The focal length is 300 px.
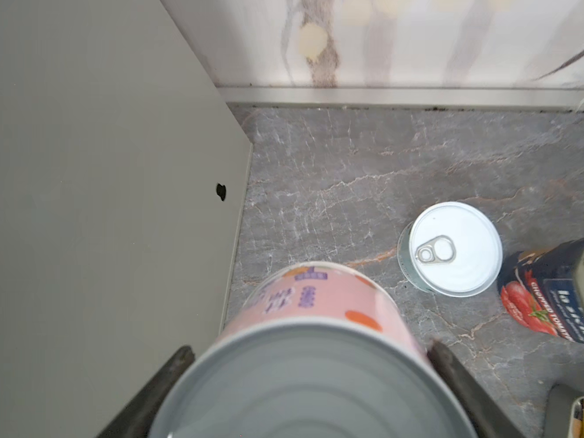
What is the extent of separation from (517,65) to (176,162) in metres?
0.381

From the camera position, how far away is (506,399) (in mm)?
275

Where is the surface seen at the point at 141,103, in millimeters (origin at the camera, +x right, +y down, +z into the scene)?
(-85, -62, 171)

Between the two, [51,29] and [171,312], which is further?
[171,312]

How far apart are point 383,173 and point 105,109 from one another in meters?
0.269

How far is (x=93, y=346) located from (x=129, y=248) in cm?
4.8

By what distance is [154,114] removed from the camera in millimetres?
183

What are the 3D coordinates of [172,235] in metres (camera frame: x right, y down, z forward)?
(-0.083, 0.010, 0.217)

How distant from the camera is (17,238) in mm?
118

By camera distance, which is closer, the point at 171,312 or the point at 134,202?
the point at 134,202

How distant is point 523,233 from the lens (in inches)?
11.66

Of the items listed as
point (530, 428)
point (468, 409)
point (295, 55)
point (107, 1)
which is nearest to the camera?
point (468, 409)

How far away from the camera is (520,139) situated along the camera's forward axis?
314 millimetres

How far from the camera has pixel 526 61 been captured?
0.311 meters

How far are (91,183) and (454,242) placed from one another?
0.258 meters

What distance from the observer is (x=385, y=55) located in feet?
1.086

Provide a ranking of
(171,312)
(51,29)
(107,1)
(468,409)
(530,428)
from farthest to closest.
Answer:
(530,428)
(171,312)
(107,1)
(51,29)
(468,409)

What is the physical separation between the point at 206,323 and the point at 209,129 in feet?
0.544

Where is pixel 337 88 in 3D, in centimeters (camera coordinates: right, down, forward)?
(6.2, -16.4, 38.3)

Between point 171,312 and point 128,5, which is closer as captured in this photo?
point 128,5

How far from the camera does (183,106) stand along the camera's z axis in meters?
0.212

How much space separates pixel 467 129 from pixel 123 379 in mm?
378

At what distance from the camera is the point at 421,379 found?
66mm
